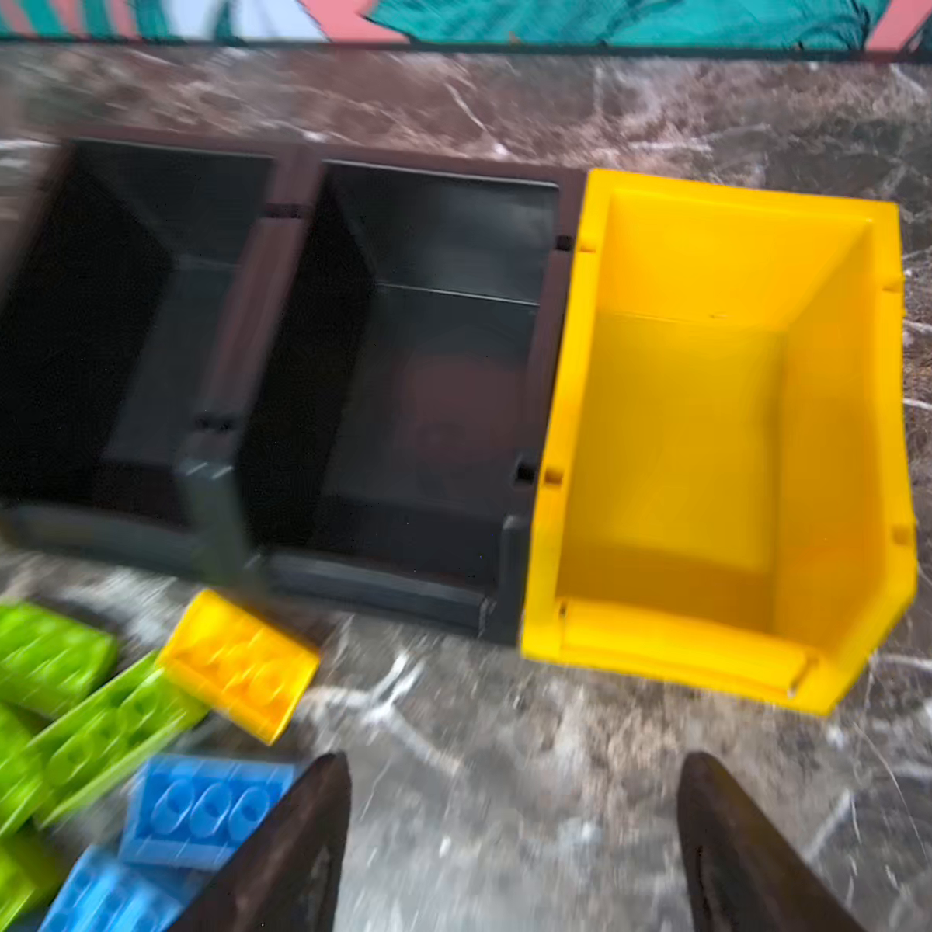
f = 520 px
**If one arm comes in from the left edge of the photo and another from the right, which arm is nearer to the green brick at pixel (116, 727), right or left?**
left

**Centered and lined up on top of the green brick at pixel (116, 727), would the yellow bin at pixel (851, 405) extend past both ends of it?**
yes

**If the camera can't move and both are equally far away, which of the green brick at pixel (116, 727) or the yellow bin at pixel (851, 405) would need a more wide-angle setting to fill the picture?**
the yellow bin

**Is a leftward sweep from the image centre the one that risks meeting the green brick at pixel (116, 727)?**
yes

